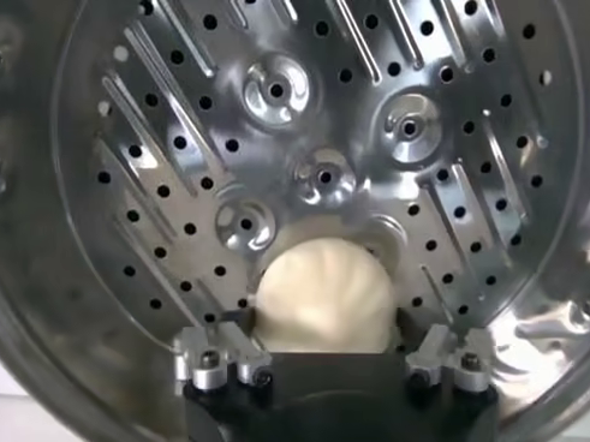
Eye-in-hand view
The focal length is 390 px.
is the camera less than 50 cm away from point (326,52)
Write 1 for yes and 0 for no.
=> 1
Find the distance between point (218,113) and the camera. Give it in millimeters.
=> 202 mm.
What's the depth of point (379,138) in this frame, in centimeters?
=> Somewhere near 20.7 cm.
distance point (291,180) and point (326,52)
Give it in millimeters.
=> Around 67 mm, point to point.
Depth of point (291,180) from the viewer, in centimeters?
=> It's roughly 21.4 cm from the lens.
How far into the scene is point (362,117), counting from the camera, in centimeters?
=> About 20.4 cm from the camera.
